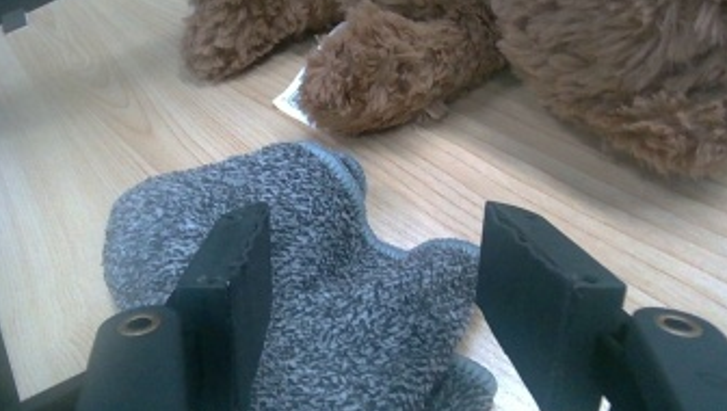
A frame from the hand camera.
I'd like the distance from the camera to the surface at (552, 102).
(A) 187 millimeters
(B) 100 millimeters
A
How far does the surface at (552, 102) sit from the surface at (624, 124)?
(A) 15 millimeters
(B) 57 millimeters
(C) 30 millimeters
C
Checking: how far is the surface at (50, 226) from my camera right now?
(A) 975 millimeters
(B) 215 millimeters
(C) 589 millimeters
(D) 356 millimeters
B
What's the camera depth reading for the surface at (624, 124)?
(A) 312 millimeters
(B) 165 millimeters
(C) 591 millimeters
B
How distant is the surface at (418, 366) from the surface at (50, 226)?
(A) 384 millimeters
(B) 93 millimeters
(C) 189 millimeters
C
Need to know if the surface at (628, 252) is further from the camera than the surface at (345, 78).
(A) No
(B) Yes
A
